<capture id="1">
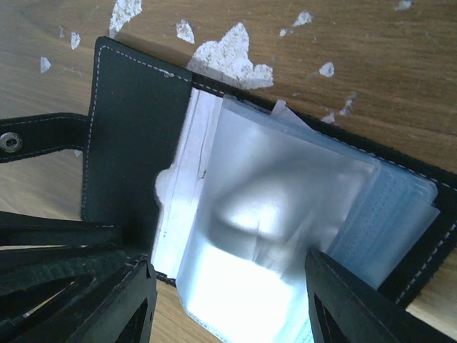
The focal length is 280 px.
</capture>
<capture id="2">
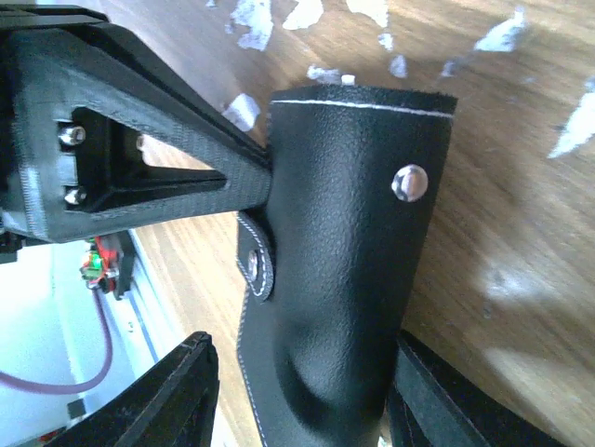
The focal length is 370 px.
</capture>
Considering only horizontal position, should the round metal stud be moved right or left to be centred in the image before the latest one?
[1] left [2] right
2
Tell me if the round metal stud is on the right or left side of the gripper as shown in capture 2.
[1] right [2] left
1
